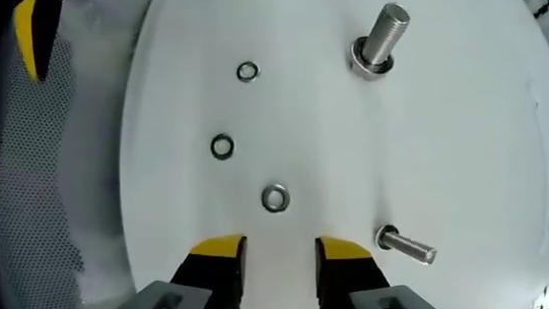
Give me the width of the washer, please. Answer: Looks like 1.9 cm.
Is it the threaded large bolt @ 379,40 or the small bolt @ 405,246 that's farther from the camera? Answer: That's the threaded large bolt.
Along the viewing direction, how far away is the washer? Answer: 14.5 cm.
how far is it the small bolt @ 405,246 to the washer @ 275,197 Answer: Roughly 9.2 cm in a straight line.
